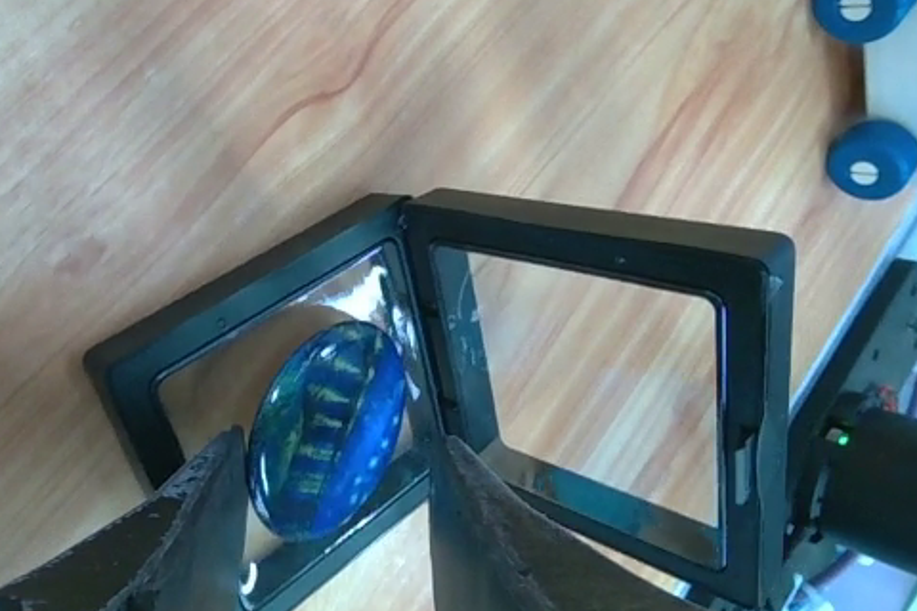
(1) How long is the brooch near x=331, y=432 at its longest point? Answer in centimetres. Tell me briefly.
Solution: around 4.3 cm
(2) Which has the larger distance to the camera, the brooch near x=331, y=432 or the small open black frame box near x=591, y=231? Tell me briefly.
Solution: I'd go with the brooch.
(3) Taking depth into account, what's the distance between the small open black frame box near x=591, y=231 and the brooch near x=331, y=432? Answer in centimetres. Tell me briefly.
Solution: Roughly 5.7 cm in a straight line.
